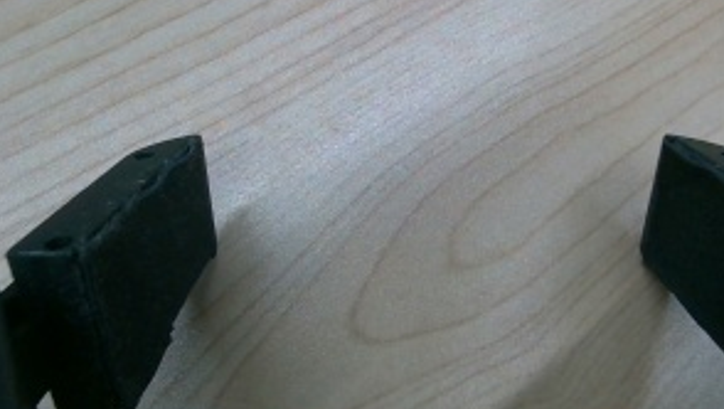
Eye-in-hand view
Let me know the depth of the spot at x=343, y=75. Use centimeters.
11.6 cm.

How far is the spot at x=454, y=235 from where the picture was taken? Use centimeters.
10.3 cm.

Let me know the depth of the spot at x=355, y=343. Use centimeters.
9.6 cm.

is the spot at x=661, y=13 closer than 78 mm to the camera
No.

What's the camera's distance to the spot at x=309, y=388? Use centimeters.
9.4 cm.

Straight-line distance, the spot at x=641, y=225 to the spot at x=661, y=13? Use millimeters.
54 mm.

